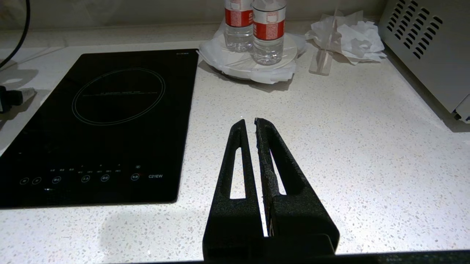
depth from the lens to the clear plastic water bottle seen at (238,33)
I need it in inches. about 21 inches
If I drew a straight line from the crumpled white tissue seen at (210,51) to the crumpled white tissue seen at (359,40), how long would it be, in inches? about 14 inches
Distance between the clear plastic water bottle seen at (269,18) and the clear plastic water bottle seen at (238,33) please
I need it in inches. about 4 inches
